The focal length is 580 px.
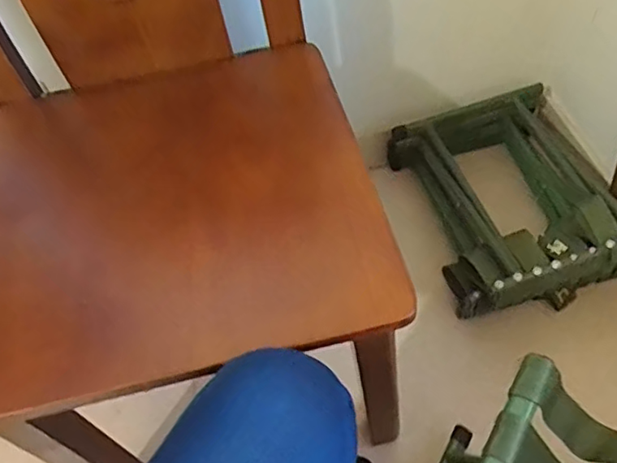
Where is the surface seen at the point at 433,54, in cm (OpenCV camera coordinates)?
(22.8, -32.0, 104.6)

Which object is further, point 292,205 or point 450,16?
point 450,16

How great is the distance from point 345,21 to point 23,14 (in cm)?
47.2

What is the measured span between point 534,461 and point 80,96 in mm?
678

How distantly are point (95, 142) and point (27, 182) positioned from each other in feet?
0.28

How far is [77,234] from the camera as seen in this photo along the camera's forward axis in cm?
61.9

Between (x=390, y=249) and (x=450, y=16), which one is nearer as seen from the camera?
(x=390, y=249)

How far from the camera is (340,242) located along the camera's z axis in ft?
1.85

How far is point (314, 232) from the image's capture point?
1.906 feet

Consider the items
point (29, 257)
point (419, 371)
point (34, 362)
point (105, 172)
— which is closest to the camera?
point (34, 362)

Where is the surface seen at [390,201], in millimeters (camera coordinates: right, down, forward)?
(174, -64, 1218)

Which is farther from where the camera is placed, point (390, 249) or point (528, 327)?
point (528, 327)

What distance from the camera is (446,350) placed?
0.96 m

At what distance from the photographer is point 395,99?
110.3 cm

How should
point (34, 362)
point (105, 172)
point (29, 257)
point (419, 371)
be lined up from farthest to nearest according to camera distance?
point (419, 371) → point (105, 172) → point (29, 257) → point (34, 362)

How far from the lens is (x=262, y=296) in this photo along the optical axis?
54.6 cm

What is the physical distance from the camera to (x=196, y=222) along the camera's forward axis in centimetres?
61.8

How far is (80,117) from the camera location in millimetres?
731

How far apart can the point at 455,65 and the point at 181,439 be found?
2.821 ft

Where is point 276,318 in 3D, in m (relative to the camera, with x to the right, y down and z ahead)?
(-0.029, 0.079, 0.530)

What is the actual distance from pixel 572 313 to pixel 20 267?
0.82 meters

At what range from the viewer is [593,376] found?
2.955 feet

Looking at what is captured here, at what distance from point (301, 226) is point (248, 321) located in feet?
0.37
